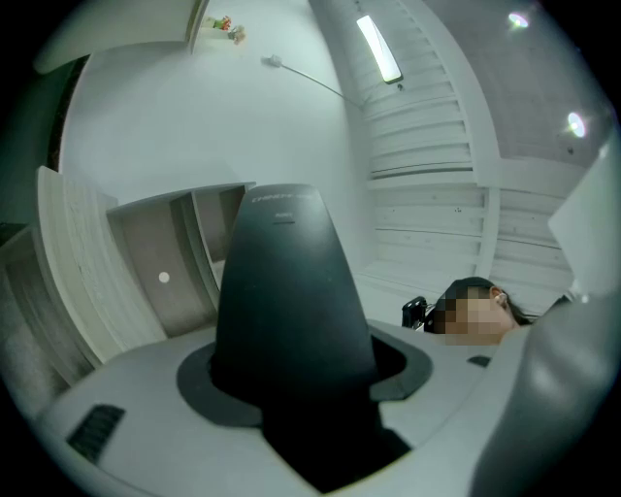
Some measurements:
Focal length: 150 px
distance from camera to the telephone near column 282, row 290	8 cm
the telephone near column 282, row 290 to pixel column 376, row 248 dist	197 cm
pixel column 376, row 248 z distance from camera	182 cm
